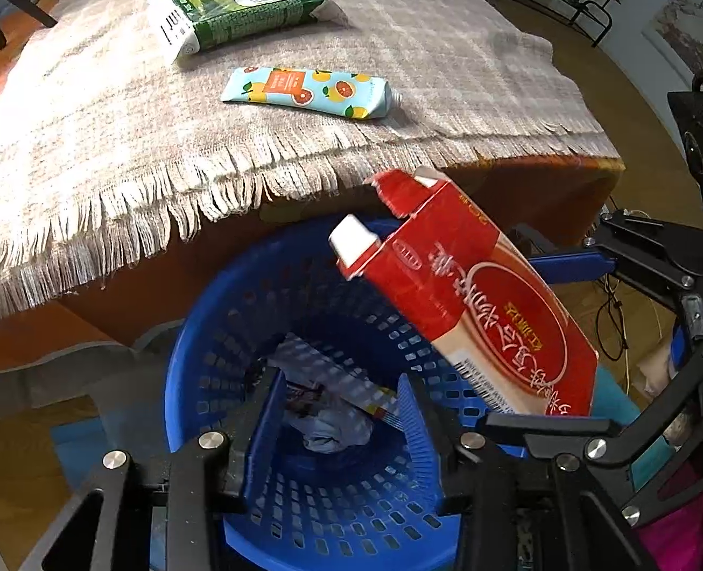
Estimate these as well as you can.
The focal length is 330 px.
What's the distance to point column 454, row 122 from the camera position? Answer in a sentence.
The depth is 20.3 cm.

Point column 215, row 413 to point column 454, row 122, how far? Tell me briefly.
27.5 cm

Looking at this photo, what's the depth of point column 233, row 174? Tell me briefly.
Somewhere near 14.9 cm.

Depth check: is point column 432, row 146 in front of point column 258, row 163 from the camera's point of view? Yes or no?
no

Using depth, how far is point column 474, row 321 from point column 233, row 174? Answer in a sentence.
It comes to 12.7 cm.

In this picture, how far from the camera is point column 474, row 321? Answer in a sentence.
I'd say 11.0 cm.

